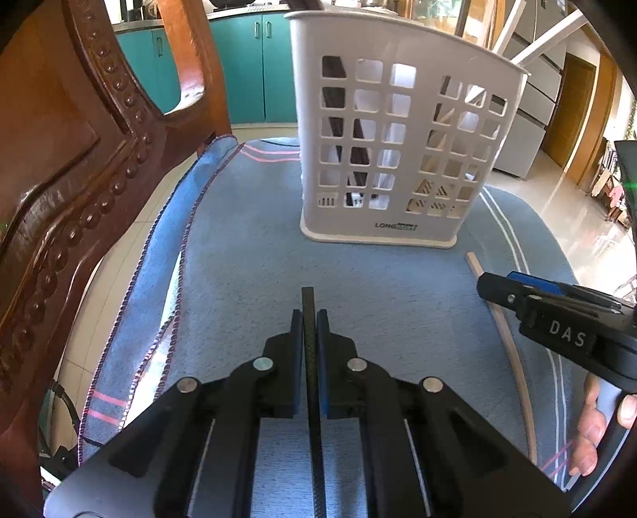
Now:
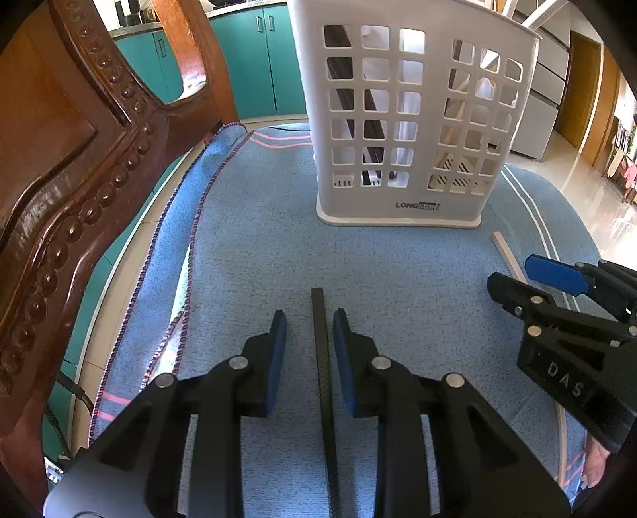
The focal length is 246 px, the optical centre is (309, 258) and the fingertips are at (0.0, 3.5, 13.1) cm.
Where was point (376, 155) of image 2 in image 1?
[361, 179]
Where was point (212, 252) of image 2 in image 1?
[201, 261]
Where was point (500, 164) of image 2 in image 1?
[478, 189]
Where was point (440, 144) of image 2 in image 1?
[420, 171]
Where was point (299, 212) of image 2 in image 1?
[284, 227]
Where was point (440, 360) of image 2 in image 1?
[410, 369]
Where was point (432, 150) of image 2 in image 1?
[412, 176]
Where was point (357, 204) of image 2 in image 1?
[339, 222]
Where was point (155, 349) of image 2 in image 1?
[145, 351]
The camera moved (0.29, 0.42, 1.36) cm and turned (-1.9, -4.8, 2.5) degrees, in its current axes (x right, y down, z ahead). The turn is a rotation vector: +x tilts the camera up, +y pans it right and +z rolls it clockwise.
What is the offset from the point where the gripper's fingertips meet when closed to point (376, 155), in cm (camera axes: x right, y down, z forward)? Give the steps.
Match in image 1: (361, 179)
Lens distortion: too large to triangulate
Depth: about 14.8 cm
Right of the camera: about 4.5 cm
Down from the camera: about -6.8 cm
From the fingertips = (right, down, depth) - fingertips = (4.5, -6.8, 14.8) - (0.0, 3.5, 13.1) = (4.5, -10.3, 1.7) cm
Between the fingers? no
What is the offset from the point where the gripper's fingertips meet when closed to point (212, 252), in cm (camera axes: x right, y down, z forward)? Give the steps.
Match in image 1: (201, 261)
Lens distortion: too large to triangulate
Depth: about 17.4 cm
Right of the camera: about -7.2 cm
Down from the camera: about -0.5 cm
From the fingertips = (right, down, depth) - fingertips = (-7.2, -0.5, 17.4) - (0.0, 3.5, 13.1) = (-7.2, -4.0, 4.3) cm
Between the fingers? no
